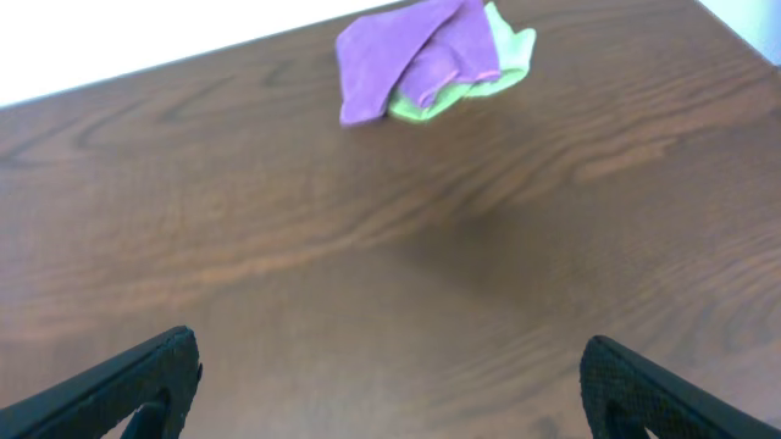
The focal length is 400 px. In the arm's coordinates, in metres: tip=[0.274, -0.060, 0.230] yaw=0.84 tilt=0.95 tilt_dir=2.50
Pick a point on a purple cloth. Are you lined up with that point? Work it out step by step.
Purple cloth: at (419, 46)
Spot straight below the gripper: (423, 417)
Offset right in the image ≈ 0.010 m
Offset up in the image ≈ 0.346 m
Image right, in the arm's axes = (cos(yaw), sin(yaw)) = (cos(0.84), sin(0.84)) = (0.667, 0.745)
Image up, in the arm's axes = (-sin(yaw), cos(yaw)) = (-0.745, 0.667)
Move = offset right * image right + offset up * image up = 0.010 * (0.667, 0.745) + 0.346 * (-0.745, 0.667) = (-0.251, 0.238) m
Target = tip + move = (0.274, -0.060) + (-0.251, 0.238) = (0.023, 0.178) m
Distance to move = sqrt((-0.251)^2 + 0.238^2) = 0.346 m
Lined up (within 0.02 m)? 0.346 >= 0.02, so no
